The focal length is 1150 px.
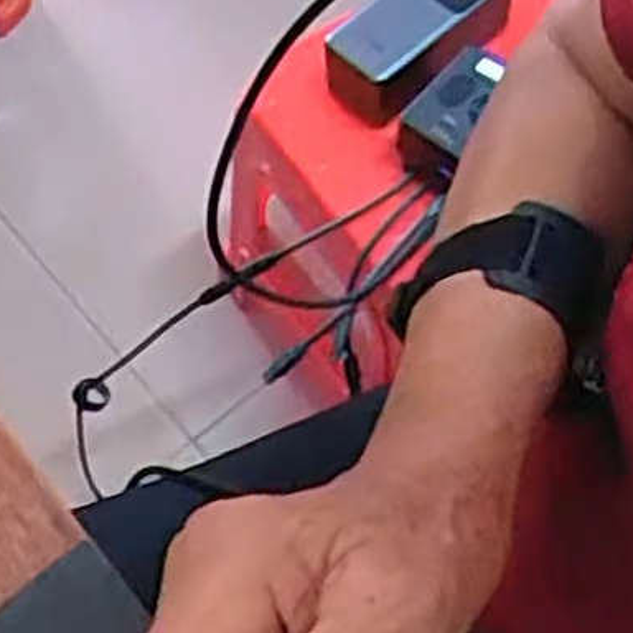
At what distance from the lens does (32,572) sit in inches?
14.68

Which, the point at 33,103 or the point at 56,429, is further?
the point at 33,103

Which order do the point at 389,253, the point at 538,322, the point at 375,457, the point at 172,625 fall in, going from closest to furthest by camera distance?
the point at 172,625 < the point at 375,457 < the point at 538,322 < the point at 389,253

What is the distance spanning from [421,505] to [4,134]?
924 mm

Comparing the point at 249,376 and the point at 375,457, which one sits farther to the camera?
the point at 249,376

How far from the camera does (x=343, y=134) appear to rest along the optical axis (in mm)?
759

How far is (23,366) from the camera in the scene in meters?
0.961

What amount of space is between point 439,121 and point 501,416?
41.6 centimetres

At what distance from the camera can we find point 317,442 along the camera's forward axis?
558 mm

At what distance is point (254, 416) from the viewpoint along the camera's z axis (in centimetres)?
93.4

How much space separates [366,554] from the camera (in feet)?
0.829

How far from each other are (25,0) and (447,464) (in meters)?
0.945

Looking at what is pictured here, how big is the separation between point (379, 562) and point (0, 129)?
94.1 centimetres

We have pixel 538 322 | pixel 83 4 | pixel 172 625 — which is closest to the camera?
pixel 172 625

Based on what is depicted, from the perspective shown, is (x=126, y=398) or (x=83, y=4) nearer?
(x=126, y=398)

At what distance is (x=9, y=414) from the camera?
95.0cm

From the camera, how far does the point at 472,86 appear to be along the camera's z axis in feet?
2.292

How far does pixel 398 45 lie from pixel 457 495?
1.618ft

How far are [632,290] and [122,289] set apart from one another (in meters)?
0.734

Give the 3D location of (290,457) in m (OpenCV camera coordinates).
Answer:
(-0.012, 0.068, 0.557)

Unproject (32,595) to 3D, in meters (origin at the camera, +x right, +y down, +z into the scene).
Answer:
(-0.089, 0.088, 0.360)

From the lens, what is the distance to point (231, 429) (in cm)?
93.5

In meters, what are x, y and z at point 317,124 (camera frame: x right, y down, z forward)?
(0.000, -0.127, 0.767)
